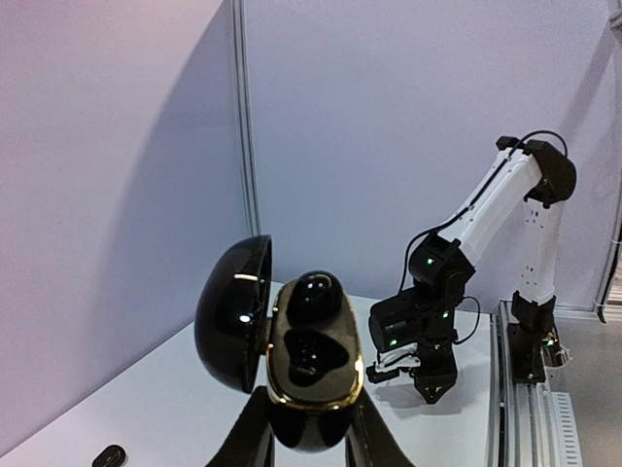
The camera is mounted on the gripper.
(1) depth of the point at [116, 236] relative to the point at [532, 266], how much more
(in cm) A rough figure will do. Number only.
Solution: 11
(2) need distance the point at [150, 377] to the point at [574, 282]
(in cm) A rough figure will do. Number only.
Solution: 103
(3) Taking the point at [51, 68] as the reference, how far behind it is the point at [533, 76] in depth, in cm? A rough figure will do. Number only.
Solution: 17
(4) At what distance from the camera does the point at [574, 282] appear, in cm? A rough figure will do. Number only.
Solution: 66
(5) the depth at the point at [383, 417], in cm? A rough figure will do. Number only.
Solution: 48
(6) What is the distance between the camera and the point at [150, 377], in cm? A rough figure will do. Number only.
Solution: 59
